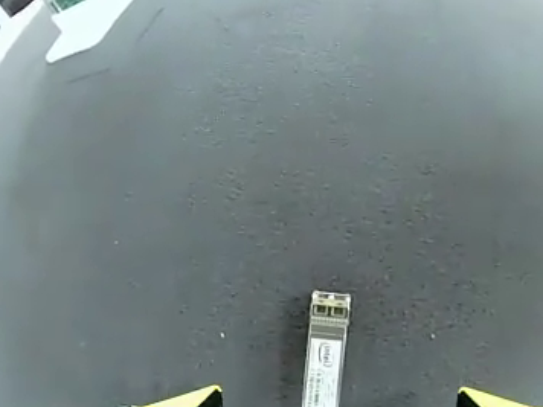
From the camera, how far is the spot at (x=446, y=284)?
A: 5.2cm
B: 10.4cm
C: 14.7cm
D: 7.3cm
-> B: 10.4cm
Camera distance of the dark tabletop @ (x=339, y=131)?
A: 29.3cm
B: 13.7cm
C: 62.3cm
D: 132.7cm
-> B: 13.7cm
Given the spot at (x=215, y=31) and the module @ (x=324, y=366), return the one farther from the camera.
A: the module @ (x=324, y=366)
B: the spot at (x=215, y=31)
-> B: the spot at (x=215, y=31)
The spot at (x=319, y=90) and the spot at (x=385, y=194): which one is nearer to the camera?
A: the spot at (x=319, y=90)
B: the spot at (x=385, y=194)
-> B: the spot at (x=385, y=194)
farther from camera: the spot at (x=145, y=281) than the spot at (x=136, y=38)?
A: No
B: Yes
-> A: No
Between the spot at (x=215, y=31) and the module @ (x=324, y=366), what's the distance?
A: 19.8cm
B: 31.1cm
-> A: 19.8cm
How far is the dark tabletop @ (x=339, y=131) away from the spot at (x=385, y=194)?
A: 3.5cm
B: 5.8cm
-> A: 3.5cm
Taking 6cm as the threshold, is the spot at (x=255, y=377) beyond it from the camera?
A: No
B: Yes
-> B: Yes
